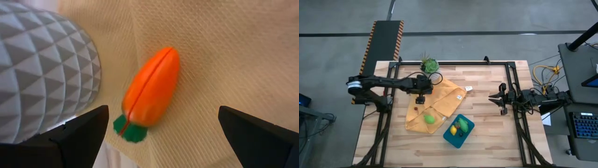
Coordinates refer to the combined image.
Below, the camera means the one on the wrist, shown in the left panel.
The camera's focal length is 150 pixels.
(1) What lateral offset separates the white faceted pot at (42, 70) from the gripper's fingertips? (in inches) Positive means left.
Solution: 4
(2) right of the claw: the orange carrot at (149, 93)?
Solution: Nope
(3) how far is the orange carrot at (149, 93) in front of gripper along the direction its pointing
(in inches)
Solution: 1
